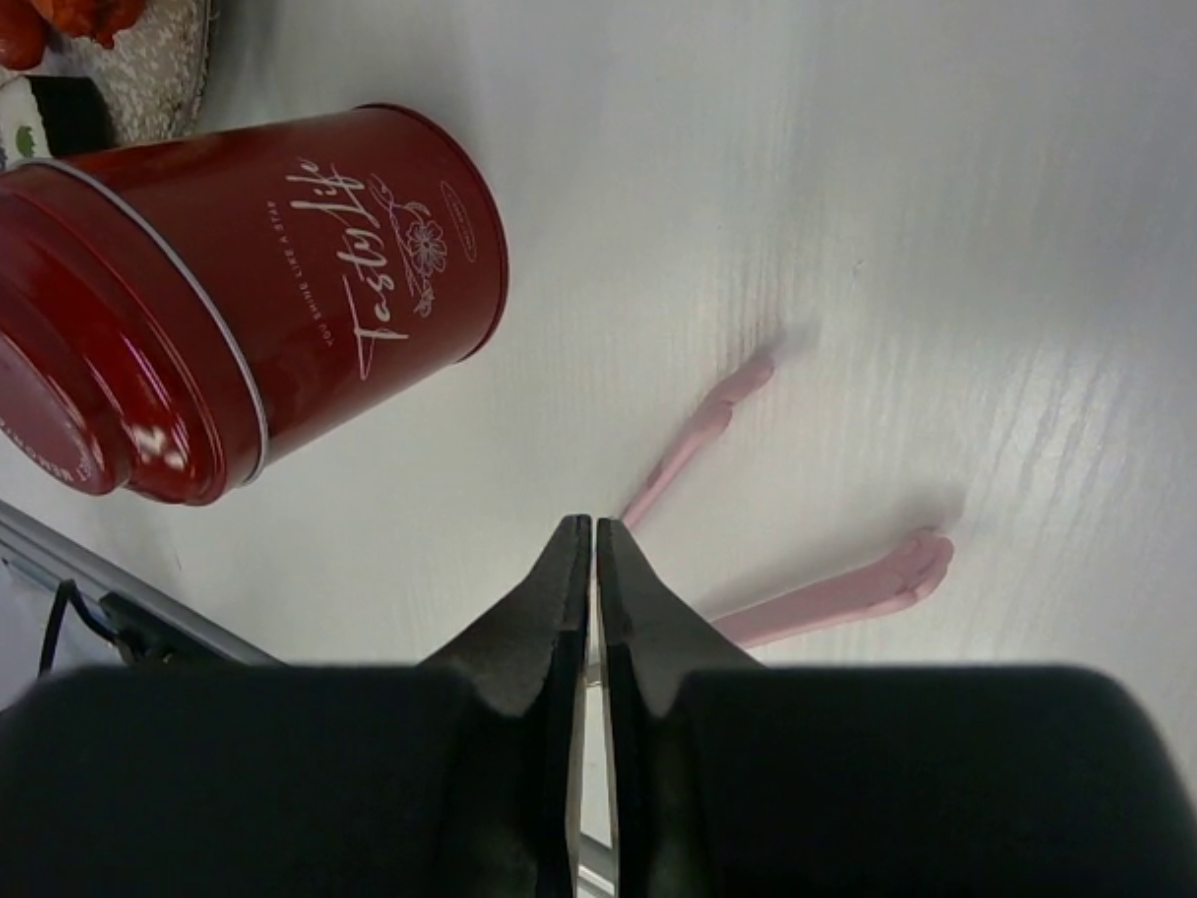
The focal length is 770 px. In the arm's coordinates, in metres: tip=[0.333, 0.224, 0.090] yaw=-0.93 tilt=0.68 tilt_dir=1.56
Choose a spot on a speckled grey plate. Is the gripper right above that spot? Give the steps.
Speckled grey plate: pixel (152, 75)
Where the gripper would land: (748, 393)
Error right in the image ≈ -0.227 m
Error up in the image ≈ 0.075 m
Image right, in the arm's axes = (cos(yaw), sin(yaw)) = (cos(-0.93), sin(-0.93)) = (0.598, -0.802)
Image up, in the arm's axes = (-sin(yaw), cos(yaw)) = (0.802, 0.598)
Move = error right · image right + error up · image up = -0.227 · (0.598, -0.802) + 0.075 · (0.802, 0.598) = (-0.076, 0.227) m
New position = tip + move = (0.333, 0.224) + (-0.076, 0.227) = (0.257, 0.451) m
Length of the move = √((-0.076)² + 0.227²) = 0.239 m
Lined up (within 0.02 m)? 0.239 ≥ 0.02, so no
